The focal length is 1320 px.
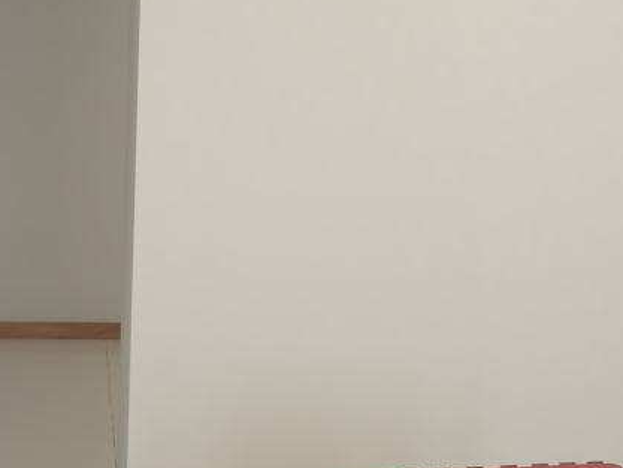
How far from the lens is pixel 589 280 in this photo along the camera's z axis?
4179 millimetres

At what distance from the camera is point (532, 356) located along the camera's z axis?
165 inches

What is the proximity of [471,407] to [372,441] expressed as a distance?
33 centimetres

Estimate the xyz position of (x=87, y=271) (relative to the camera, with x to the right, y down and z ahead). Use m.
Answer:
(-1.24, 0.21, 7.35)

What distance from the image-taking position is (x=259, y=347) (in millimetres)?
4029

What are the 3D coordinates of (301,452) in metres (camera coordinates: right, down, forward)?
(-0.03, 0.67, 4.10)

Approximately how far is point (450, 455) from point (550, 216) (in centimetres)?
82

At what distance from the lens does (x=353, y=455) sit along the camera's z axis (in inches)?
163

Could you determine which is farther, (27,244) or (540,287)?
(27,244)

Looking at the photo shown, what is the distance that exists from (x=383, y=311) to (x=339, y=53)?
803 millimetres

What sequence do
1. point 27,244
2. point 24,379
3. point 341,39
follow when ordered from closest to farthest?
1. point 341,39
2. point 24,379
3. point 27,244

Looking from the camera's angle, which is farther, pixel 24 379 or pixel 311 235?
pixel 24 379

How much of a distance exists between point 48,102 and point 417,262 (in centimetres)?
365

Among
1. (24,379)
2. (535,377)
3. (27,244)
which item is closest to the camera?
(535,377)

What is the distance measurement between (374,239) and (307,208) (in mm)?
231

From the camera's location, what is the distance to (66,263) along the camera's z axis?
7327mm

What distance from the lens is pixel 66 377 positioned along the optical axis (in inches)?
260

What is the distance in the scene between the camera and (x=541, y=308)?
4165mm

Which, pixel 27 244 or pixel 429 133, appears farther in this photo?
pixel 27 244

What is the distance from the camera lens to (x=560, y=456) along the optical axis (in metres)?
4.26

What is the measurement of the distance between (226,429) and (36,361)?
307 centimetres

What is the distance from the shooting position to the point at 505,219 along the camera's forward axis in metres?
4.10

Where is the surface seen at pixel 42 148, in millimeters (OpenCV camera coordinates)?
(-1464, -464, 7205)
